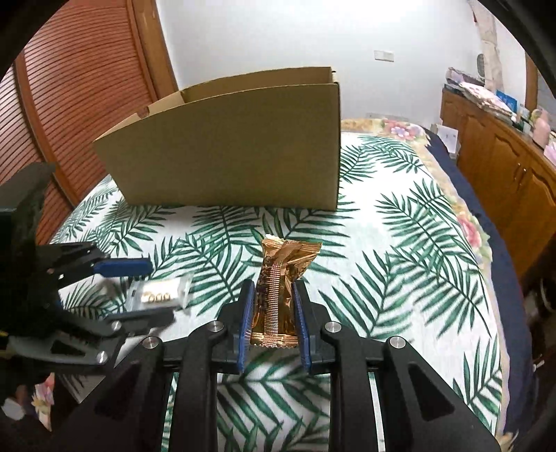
The range from the camera to the gold-brown snack packet at (283, 275) is 11.5 centimetres.
From where the picture was taken, the open cardboard box at (236, 146) is about 17.4 centimetres away.
The depth of point (129, 267) is 16.8 centimetres.
Between point (288, 260) and point (412, 221), the greater distance from the camera belongs to point (412, 221).
From the camera's viewpoint, the farther of point (300, 302) and point (381, 305) is point (381, 305).
The camera sees point (366, 79) at a depth of 137.0 centimetres.
The distance between the lens and point (274, 78) is 30.6 centimetres.
The distance of the open cardboard box at (236, 146) from the gold-brown snack packet at (283, 275) is about 11.9 centimetres.
